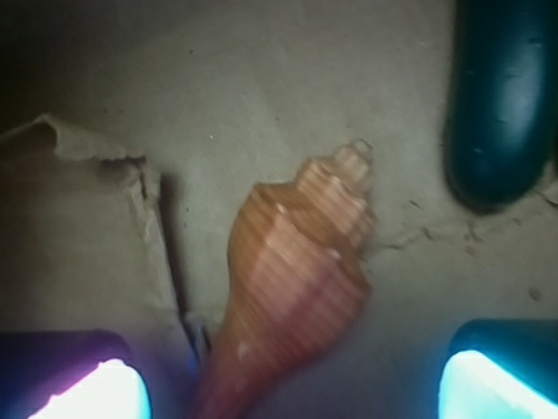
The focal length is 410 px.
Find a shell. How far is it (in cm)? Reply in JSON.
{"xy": [298, 286], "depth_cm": 8.6}
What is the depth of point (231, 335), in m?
0.091
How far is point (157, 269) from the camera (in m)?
0.098
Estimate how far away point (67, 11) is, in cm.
10.2
